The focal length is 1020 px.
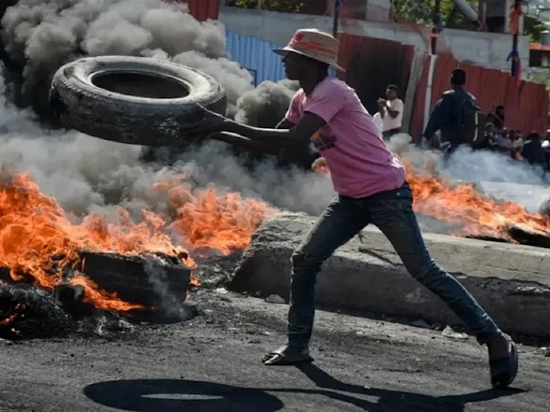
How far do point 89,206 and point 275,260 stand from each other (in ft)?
8.52

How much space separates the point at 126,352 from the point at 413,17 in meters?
44.3

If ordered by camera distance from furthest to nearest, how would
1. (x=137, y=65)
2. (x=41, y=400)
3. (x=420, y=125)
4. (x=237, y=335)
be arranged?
1. (x=420, y=125)
2. (x=137, y=65)
3. (x=237, y=335)
4. (x=41, y=400)

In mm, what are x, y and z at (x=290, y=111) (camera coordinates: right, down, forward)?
(82, -505, 5450)

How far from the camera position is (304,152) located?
12472 mm

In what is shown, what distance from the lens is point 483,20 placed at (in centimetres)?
3640

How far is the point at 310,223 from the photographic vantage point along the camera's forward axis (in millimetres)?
7889

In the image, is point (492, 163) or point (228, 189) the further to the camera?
point (492, 163)

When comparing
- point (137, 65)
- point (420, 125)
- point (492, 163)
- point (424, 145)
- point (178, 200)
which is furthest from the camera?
point (420, 125)

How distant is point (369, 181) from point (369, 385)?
1022 millimetres

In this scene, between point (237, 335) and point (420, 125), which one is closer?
point (237, 335)

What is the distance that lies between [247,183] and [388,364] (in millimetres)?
6117

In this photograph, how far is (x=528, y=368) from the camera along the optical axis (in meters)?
5.84

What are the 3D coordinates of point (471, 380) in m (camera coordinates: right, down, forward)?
(1.04, 0.92, 5.39)

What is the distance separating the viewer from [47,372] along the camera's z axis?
472cm

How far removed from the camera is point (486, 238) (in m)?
9.28

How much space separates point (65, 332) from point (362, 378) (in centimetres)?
173

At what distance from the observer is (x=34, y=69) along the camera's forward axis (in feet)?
45.5

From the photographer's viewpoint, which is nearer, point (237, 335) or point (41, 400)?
point (41, 400)

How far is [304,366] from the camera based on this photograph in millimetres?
5443

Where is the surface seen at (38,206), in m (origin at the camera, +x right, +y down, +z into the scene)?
(-1.83, 0.01, 7.84)

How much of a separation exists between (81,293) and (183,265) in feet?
2.58

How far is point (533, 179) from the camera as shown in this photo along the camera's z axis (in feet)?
68.1
